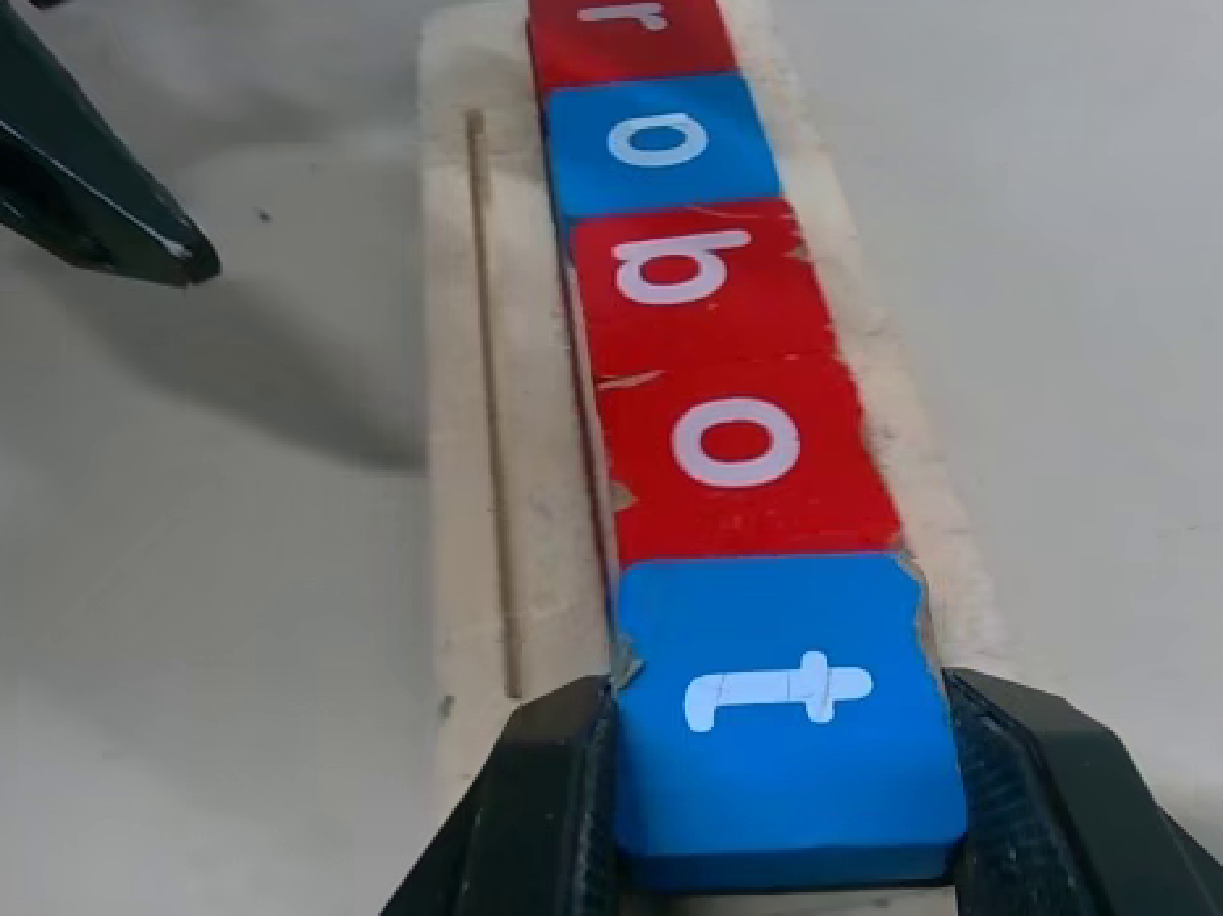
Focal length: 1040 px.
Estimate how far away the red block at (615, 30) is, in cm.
16.5
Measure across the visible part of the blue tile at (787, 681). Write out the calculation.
Real size ≈ 3.1 cm
Edges: (783, 557), (794, 887)
Size in the image = sqrt((794 - 783)^2 + (887 - 557)^2) = 330 px
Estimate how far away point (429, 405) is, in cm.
12.9
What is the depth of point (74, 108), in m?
0.093
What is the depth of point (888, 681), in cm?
9.1
